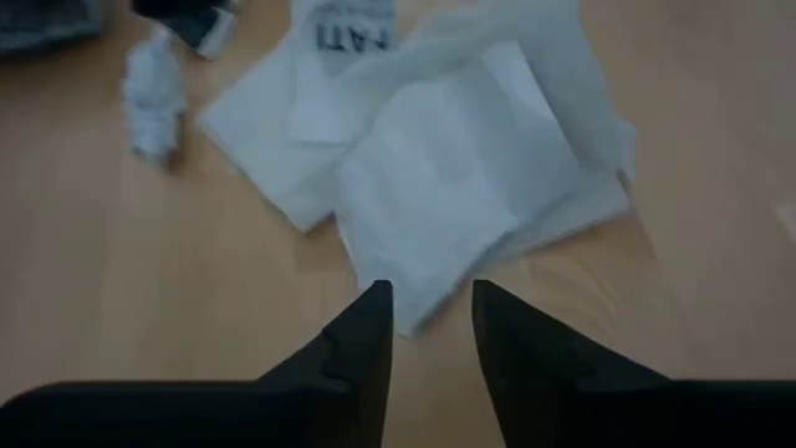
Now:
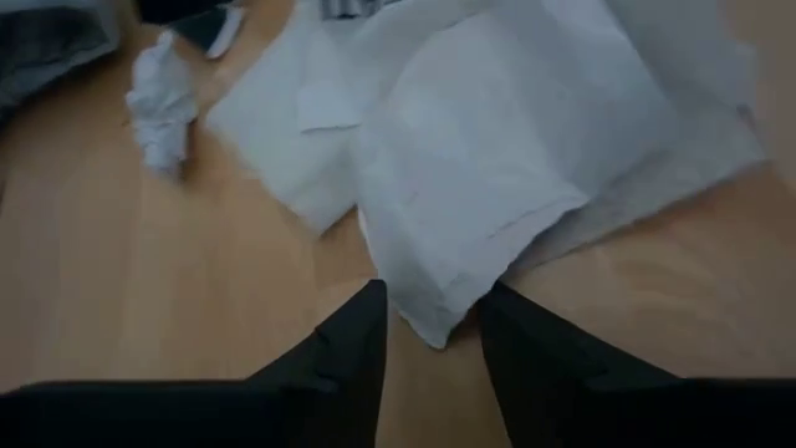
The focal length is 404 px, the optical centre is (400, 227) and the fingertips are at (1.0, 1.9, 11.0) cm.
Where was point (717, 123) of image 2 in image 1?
[602, 180]
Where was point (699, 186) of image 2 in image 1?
[590, 220]
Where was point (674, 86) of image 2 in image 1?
[580, 151]
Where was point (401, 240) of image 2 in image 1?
[379, 249]
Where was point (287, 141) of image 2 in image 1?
[279, 149]
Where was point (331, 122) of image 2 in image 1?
[319, 137]
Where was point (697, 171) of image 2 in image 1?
[591, 210]
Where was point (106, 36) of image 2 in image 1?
[88, 15]
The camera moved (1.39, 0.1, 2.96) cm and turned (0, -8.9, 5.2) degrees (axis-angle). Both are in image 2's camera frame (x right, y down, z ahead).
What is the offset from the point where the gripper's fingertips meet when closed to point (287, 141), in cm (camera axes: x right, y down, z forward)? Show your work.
In image 1: (279, 149)
Lens distortion: small
With the camera's turn undone = (279, 149) rotated by (0, 8.9, -5.2) degrees = (339, 160)
Disparity in x = 339 - 287 = 52 px
Pixels from centre = 339 - 400 = -61 px
Depth = (focal length * move right - pixels from centre * move ahead) / disparity = (404 * 1.39 - (-61) * 2.96) / 52 = (561.56 - (-180.56)) / 52 = 742.12 / 52 = 14.3 cm
Right of the camera = (x - centre x) * depth / focal length = (287 - 400) * 14.3 / 404 = -4.0 cm
Down from the camera = (y - centre y) * depth / focal length = (141 - 227) * 14.3 / 404 = -3.0 cm
Offset = (right, down, depth) - fingertips = (-4.0, -3.0, 14.3) - (1.0, 1.9, 11.0) = (-5.0, -4.9, 3.3) cm
Between the fingers? no
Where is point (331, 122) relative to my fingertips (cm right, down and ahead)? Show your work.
In image 1: (319, 137)
Lens distortion: small
With the camera's turn undone = (319, 137) rotated by (0, 8.9, -5.2) degrees = (375, 144)
Disparity in x = 375 - 331 = 44 px
Pixels from centre = 375 - 400 = -25 px
Depth = (focal length * move right - pixels from centre * move ahead) / disparity = (404 * 1.39 - (-25) * 2.96) / 44 = (561.56 - (-74)) / 44 = 635.56 / 44 = 14.4 cm
Right of the camera = (x - centre x) * depth / focal length = (331 - 400) * 14.4 / 404 = -2.5 cm
Down from the camera = (y - centre y) * depth / focal length = (122 - 227) * 14.4 / 404 = -3.7 cm
Offset = (right, down, depth) - fingertips = (-2.5, -3.7, 14.4) - (1.0, 1.9, 11.0) = (-3.5, -5.6, 3.4) cm
Between the fingers? no
